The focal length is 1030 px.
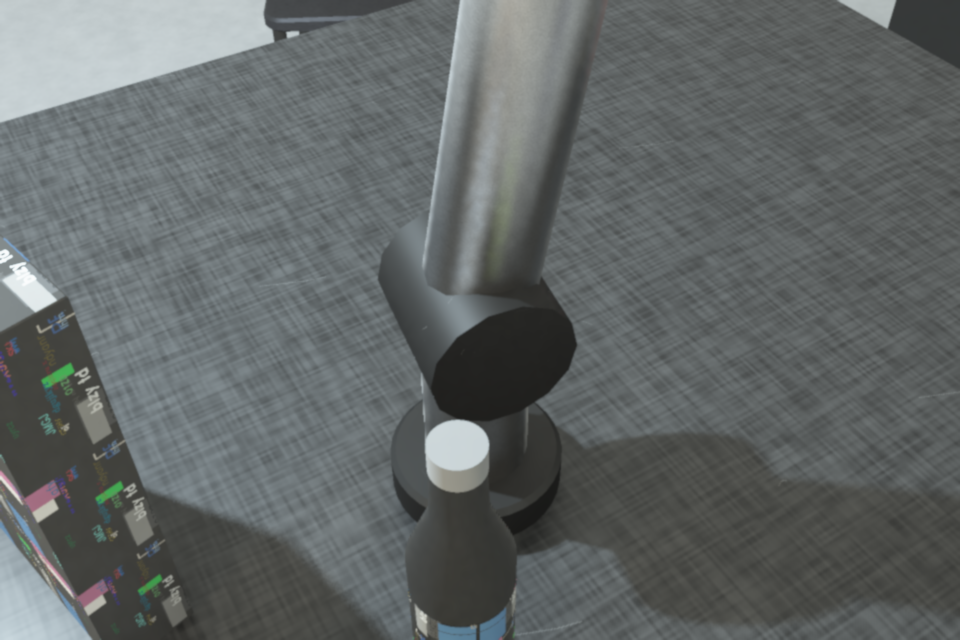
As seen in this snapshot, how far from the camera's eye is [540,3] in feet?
1.54

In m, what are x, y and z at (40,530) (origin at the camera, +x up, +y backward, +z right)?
(-0.111, -0.544, -0.232)

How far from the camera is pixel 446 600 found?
530 millimetres

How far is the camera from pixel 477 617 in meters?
0.54

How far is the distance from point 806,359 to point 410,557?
17.03 inches

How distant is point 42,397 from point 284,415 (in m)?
0.31

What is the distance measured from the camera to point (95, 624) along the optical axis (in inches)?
24.02

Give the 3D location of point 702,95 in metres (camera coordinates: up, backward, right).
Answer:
(0.242, -1.112, 0.240)

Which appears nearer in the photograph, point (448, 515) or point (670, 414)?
point (448, 515)

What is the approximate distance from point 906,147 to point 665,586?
58.5cm

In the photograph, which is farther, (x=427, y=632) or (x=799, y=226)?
(x=799, y=226)

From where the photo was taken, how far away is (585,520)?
28.69 inches

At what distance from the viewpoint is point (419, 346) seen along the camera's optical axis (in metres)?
0.60

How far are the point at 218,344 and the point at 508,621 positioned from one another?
394mm

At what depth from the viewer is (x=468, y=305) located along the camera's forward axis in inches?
22.91

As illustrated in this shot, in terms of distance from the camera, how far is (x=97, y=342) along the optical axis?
85.6 cm

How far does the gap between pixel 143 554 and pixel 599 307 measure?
0.43 m

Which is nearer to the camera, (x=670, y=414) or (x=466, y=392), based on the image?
(x=466, y=392)

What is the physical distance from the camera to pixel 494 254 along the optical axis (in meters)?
0.57

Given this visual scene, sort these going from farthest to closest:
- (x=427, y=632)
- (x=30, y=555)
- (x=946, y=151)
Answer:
(x=946, y=151) → (x=30, y=555) → (x=427, y=632)

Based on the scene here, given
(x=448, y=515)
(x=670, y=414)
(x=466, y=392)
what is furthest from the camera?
(x=670, y=414)

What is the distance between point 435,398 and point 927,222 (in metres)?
0.58

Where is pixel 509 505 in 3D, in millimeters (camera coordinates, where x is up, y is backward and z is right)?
(-125, -696, 20)
